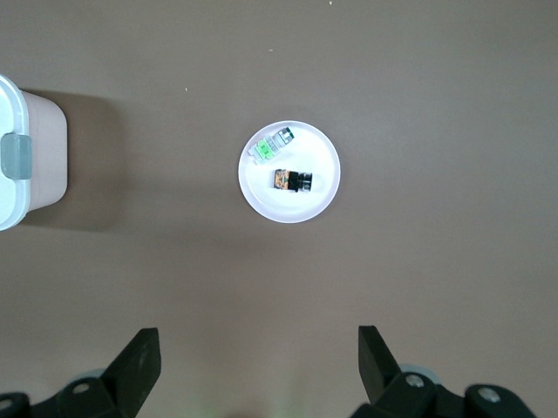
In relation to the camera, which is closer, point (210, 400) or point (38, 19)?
point (38, 19)

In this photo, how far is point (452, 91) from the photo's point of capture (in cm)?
59.3

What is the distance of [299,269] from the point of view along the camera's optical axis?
25.91 inches

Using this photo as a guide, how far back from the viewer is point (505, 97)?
0.592 meters

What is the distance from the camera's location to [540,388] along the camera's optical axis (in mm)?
680

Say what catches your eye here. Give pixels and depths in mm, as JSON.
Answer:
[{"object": "orange switch", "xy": [292, 180], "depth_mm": 616}]

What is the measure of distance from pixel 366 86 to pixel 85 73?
51.0cm

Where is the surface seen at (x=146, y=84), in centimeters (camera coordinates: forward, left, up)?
(61.1, 24.4, 23.0)

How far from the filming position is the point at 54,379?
28.31 inches

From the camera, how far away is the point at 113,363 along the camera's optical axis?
0.118 metres

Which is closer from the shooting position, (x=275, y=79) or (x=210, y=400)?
(x=275, y=79)

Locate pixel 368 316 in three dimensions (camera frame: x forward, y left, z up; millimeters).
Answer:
(669, -173, -211)

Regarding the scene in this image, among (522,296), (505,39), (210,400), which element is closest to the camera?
(505,39)

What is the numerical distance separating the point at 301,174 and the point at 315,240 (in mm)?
131

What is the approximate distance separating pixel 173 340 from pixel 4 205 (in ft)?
1.275

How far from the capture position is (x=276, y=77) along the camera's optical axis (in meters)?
0.601

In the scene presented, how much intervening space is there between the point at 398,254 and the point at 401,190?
124 millimetres

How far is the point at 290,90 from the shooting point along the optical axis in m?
0.604
